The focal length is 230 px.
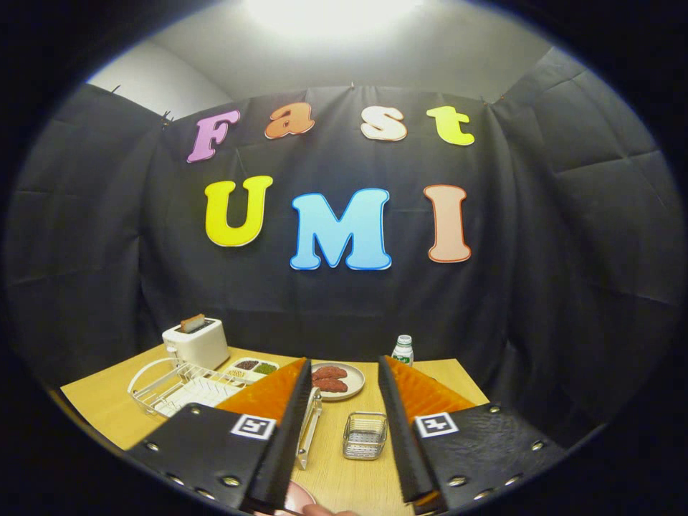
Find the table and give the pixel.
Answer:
(96, 408)

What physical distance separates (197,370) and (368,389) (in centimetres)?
49.6

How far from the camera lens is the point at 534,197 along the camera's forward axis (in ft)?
2.005

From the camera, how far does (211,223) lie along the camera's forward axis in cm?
80.8

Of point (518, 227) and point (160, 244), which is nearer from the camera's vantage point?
point (518, 227)

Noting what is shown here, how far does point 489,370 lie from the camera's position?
28.32 inches

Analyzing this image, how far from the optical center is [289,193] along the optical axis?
0.794 m

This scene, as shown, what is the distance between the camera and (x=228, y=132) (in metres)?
0.815

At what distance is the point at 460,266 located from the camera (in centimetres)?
72.5

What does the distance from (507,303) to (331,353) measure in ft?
2.272

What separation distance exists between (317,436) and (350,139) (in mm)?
1038

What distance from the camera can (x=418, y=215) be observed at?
737mm

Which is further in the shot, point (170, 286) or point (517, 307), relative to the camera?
point (170, 286)

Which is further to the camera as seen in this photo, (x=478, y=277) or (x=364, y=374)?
(x=478, y=277)

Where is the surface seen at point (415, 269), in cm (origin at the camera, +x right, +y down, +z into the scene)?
(23.1, 4.3, 73.5)

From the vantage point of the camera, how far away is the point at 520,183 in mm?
659

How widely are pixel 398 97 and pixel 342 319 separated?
3.500 feet

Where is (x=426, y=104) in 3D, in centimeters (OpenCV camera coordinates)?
(34.5, -75.9, 75.2)
